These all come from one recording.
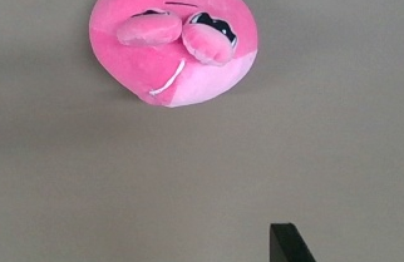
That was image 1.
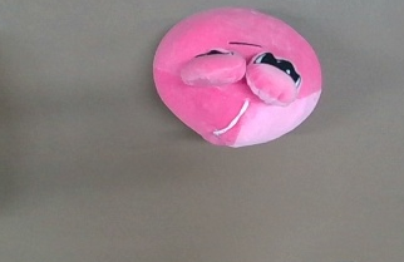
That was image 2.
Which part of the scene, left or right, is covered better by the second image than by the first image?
Left.

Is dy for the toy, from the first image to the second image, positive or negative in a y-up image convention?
Negative.

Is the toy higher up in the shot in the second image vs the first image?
No.

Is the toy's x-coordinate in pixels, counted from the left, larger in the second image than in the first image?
Yes.

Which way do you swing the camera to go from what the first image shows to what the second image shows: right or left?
Left.

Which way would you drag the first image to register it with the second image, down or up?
Down.

